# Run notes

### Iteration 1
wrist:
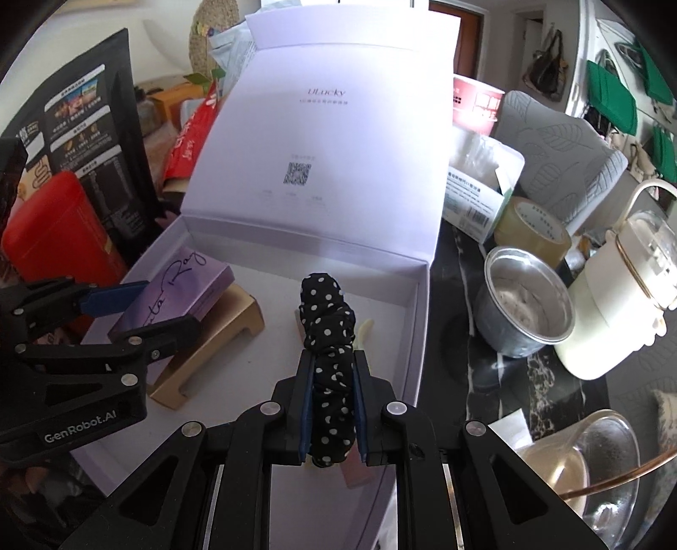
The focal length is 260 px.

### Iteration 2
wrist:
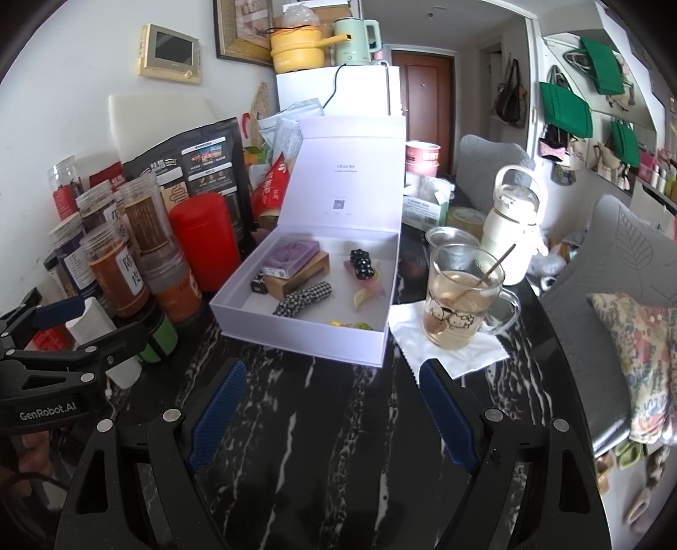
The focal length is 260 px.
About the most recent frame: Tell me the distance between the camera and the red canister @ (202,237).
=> The camera is separated from the red canister @ (202,237) by 35.7cm.
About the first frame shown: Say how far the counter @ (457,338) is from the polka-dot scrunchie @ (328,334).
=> The vector from the counter @ (457,338) to the polka-dot scrunchie @ (328,334) has a length of 13.7cm.
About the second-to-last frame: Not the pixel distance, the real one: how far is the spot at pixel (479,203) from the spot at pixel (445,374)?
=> The distance separating the spot at pixel (479,203) and the spot at pixel (445,374) is roughly 19.0cm.
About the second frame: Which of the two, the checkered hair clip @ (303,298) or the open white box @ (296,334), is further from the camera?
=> Of the checkered hair clip @ (303,298) and the open white box @ (296,334), the more distant from the viewpoint is the checkered hair clip.
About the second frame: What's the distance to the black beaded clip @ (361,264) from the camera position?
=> From where the picture was taken, the black beaded clip @ (361,264) is about 35.2cm away.
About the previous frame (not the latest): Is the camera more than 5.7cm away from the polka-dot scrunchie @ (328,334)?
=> Yes
